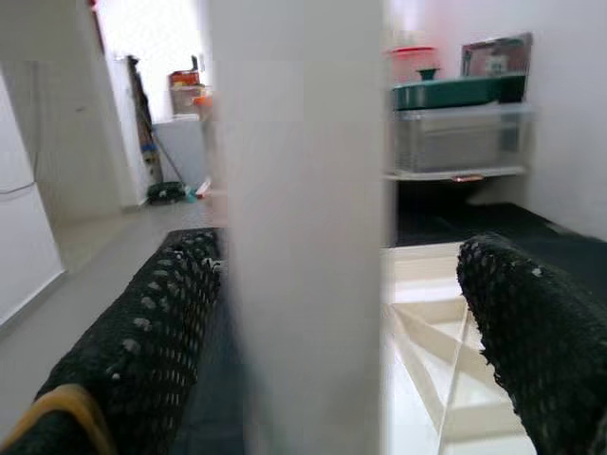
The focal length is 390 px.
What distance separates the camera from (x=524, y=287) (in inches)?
2.95

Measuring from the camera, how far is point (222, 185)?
0.08 metres

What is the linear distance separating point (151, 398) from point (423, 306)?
0.42 meters

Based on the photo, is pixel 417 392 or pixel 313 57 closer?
pixel 313 57

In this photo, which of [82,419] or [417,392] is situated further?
[417,392]

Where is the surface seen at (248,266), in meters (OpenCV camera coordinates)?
(-0.012, 0.008, 0.075)

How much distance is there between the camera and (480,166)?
801 mm

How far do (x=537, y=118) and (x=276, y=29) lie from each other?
0.86m

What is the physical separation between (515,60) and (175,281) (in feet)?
3.06

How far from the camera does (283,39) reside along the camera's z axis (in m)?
0.06

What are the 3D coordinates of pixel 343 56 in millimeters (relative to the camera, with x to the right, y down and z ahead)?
(5, -27, 61)

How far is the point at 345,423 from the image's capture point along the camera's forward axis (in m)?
0.08

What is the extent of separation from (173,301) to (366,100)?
5.0 centimetres

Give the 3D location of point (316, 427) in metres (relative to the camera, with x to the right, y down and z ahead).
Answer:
(0.001, 0.041, 0.077)

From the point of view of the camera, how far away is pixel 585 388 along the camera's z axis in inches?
2.33

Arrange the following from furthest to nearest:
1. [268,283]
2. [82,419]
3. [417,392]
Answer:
[417,392], [268,283], [82,419]

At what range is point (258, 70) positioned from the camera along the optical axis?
66 mm

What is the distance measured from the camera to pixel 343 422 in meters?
0.08

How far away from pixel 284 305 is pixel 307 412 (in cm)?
2.3

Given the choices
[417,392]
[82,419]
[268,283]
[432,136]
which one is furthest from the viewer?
[432,136]

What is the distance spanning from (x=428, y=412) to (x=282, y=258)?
29.1 cm

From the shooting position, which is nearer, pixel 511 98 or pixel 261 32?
pixel 261 32

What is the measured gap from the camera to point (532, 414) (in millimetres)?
69
